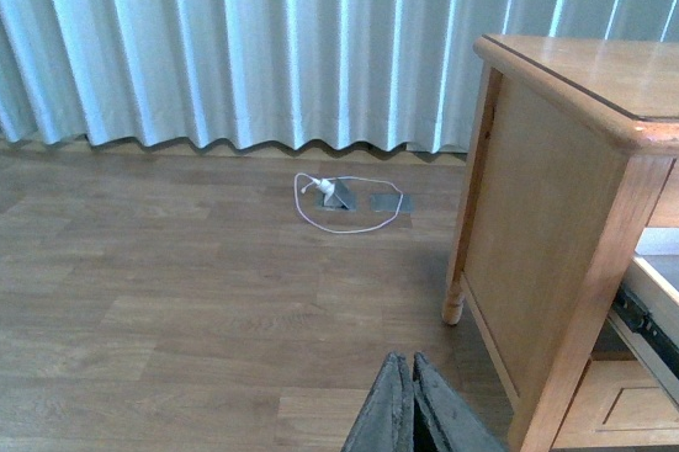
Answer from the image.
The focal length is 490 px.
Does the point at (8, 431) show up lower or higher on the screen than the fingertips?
Lower
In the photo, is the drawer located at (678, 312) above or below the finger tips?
Above
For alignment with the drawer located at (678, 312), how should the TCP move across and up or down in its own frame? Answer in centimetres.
Right 25.8 cm, down 15.4 cm
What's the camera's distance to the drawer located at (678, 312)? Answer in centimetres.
39.6 cm
